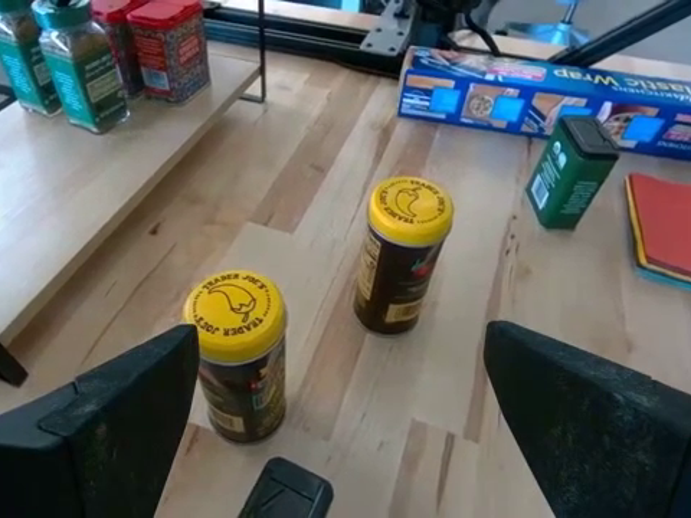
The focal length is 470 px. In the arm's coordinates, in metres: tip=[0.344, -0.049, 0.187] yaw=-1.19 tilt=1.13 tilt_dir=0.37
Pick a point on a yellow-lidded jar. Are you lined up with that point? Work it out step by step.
Yellow-lidded jar: pixel (235, 304)
Where the gripper would land if lowered vertically: (312, 502)
Gap right in the picture ≈ -0.036 m
Gap up in the picture ≈ 0.077 m
Picture right, in the arm's axes = (cos(yaw), sin(yaw)) = (cos(-1.19), sin(-1.19)) = (0.372, -0.928)
Picture up, in the arm's axes = (-sin(yaw), cos(yaw)) = (0.928, 0.372)
Move = gap right × picture right + gap up × picture up = -0.036 × (0.372, -0.928) + 0.077 × (0.928, 0.372) = (0.058, 0.062) m
New position = tip + move = (0.344, -0.049) + (0.058, 0.062) = (0.402, 0.013) m
Length of the move = √(0.058² + 0.062²) = 0.085 m
Lined up (within 0.02 m)? 0.085 ≥ 0.02, so no
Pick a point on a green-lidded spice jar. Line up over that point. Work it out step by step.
Green-lidded spice jar: pixel (75, 42)
Where the gripper would land if lowered vertically: (312, 502)
Gap right in the picture ≈ -0.187 m
Gap up in the picture ≈ 0.327 m
Picture right, in the arm's axes = (cos(yaw), sin(yaw)) = (cos(-1.19), sin(-1.19)) = (0.372, -0.928)
Picture up, in the arm's axes = (-sin(yaw), cos(yaw)) = (0.928, 0.372)
Move = gap right × picture right + gap up × picture up = -0.187 × (0.372, -0.928) + 0.327 × (0.928, 0.372) = (0.234, 0.295) m
New position = tip + move = (0.344, -0.049) + (0.234, 0.295) = (0.578, 0.246) m
Length of the move = √(0.234² + 0.295²) = 0.377 m
Lined up before moving (within 0.02 m)? 0.377 ≥ 0.02, so no
